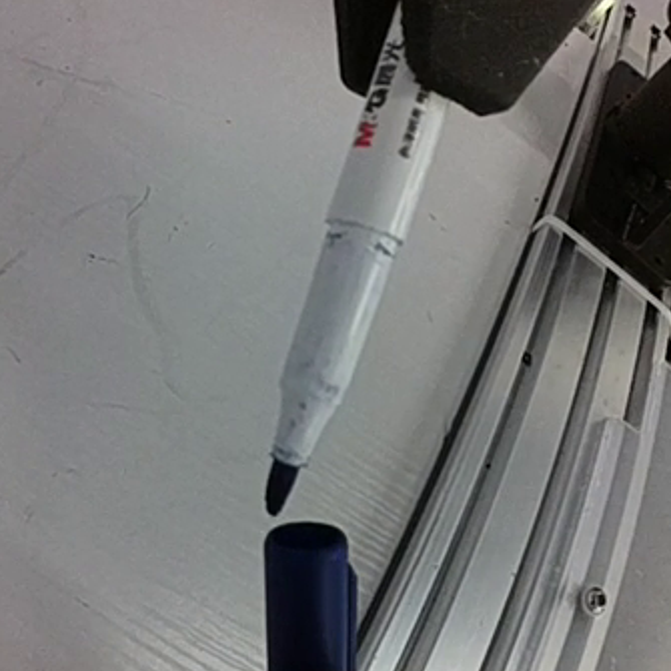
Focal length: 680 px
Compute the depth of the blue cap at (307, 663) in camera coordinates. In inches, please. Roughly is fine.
About 3in.

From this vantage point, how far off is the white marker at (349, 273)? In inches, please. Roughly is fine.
3in or so.

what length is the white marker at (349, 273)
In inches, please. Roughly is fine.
I make the white marker at (349, 273) about 2in.

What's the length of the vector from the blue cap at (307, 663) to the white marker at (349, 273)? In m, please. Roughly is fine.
Around 0.05m.

